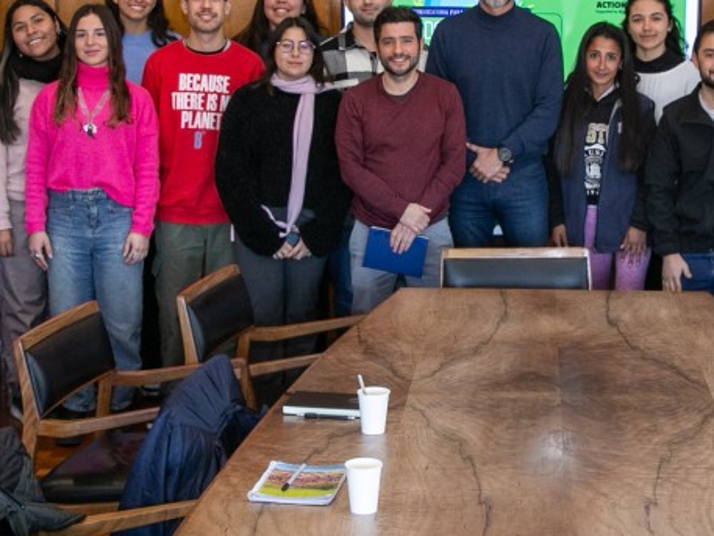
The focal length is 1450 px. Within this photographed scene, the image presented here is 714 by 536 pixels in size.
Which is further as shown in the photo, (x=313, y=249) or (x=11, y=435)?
(x=313, y=249)

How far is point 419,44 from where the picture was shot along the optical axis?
4.85 m

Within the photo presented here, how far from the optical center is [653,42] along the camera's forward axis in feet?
16.6

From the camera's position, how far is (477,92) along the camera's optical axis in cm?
508

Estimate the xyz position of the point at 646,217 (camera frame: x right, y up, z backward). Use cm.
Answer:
(99, 17, -489)

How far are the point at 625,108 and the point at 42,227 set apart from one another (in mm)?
2022

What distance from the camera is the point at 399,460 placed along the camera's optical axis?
99.1 inches

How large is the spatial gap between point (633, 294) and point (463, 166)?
0.97 meters

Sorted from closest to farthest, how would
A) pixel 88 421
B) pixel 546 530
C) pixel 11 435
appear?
1. pixel 546 530
2. pixel 11 435
3. pixel 88 421

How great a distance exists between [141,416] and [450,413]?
0.94 metres

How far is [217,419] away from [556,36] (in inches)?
101

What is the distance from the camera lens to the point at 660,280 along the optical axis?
5.03 meters

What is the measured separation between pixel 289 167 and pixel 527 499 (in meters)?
2.81

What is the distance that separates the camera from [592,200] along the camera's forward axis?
199 inches

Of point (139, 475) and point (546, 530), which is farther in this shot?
point (139, 475)

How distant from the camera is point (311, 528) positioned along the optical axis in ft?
7.21

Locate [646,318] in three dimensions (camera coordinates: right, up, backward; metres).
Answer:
(0.77, -0.13, -3.80)

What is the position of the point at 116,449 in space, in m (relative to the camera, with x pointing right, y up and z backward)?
(-0.59, -0.44, -3.67)

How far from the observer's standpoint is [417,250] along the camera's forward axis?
16.1ft

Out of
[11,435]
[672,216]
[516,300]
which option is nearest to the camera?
[11,435]

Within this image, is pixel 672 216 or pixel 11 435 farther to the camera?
pixel 672 216

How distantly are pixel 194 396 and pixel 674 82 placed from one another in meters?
2.80

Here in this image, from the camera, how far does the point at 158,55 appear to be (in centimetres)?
523
